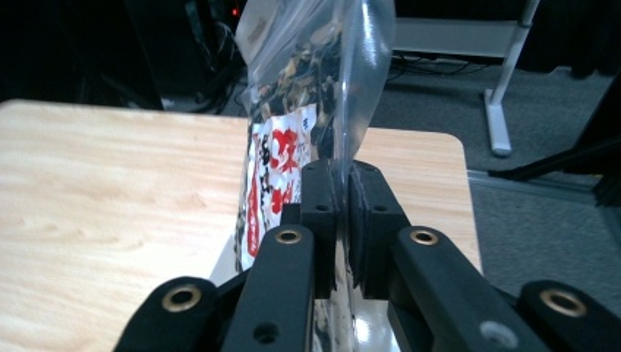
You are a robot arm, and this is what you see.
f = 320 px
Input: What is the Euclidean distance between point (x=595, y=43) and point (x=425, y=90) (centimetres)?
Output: 77.2 centimetres.
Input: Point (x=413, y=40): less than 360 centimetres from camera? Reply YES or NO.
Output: YES.
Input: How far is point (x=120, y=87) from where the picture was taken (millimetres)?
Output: 1330 millimetres.
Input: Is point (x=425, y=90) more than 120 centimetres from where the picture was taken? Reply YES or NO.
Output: YES.
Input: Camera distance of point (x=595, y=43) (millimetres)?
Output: 1469 millimetres.
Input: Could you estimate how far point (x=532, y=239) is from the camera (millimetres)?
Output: 997 millimetres.
